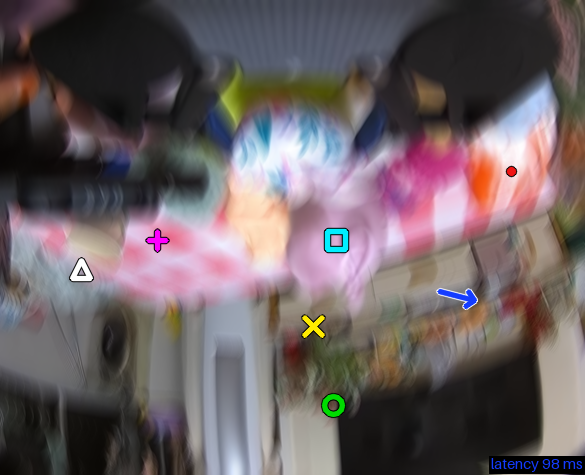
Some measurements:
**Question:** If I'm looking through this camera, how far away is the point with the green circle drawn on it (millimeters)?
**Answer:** 1235

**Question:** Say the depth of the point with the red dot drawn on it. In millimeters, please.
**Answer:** 158

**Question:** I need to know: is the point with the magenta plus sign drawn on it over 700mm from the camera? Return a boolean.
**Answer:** False

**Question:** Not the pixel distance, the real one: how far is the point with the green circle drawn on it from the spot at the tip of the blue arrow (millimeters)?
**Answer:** 921

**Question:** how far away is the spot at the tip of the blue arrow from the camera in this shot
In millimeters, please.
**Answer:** 995

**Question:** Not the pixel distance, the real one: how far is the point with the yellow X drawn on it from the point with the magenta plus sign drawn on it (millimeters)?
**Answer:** 1108

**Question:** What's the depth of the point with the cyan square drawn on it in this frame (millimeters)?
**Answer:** 191

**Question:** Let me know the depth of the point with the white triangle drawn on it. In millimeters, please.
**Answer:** 432

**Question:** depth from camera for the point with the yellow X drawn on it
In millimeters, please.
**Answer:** 1291

